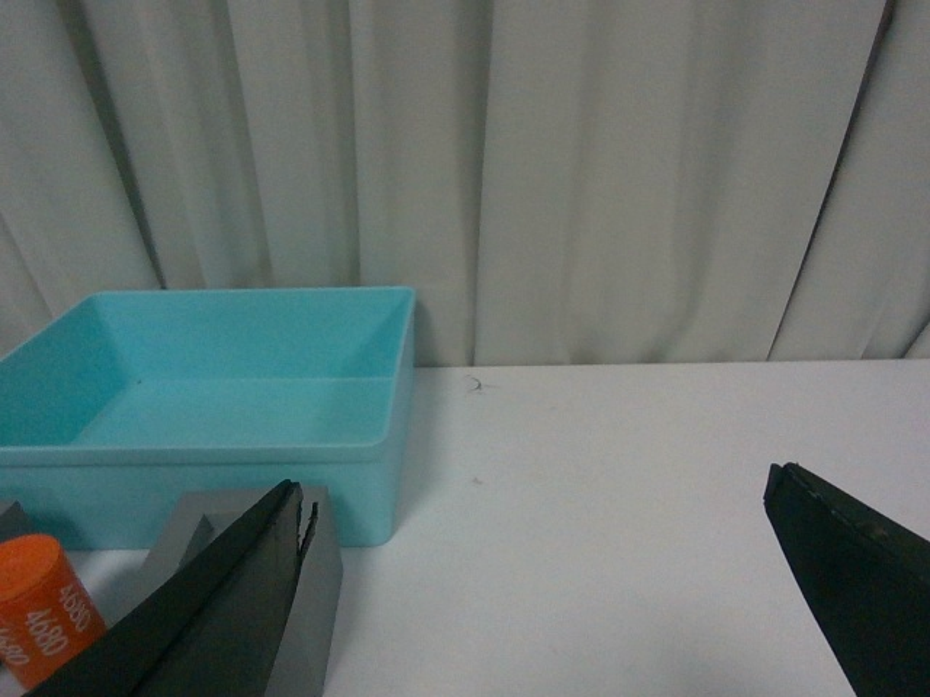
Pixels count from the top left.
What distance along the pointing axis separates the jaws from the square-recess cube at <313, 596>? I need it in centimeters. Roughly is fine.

approximately 13 centimeters

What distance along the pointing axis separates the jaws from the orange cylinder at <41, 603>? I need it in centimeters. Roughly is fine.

approximately 12 centimeters

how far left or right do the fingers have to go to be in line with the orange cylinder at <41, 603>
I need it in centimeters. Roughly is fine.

23 centimeters to the left

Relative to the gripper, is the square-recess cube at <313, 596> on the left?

yes

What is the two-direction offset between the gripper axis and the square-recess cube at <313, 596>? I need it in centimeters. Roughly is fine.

9 centimeters to the left, 20 centimeters down

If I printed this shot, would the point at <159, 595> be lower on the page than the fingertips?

yes

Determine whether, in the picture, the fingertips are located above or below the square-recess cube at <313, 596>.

above

